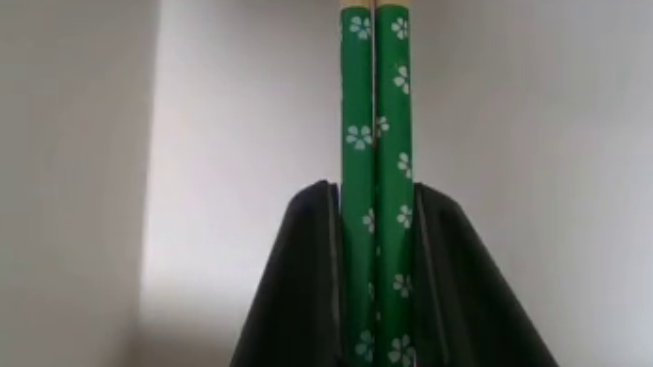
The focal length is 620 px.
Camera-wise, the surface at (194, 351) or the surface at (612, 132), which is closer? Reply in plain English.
The surface at (612, 132), I think.
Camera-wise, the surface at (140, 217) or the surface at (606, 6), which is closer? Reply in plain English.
The surface at (606, 6), I think.
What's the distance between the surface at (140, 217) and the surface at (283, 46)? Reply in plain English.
roughly 8.7 centimetres
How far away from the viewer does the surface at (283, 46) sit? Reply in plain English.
Around 22.1 centimetres.
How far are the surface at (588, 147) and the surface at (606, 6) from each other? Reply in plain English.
I'd say 4.8 centimetres.
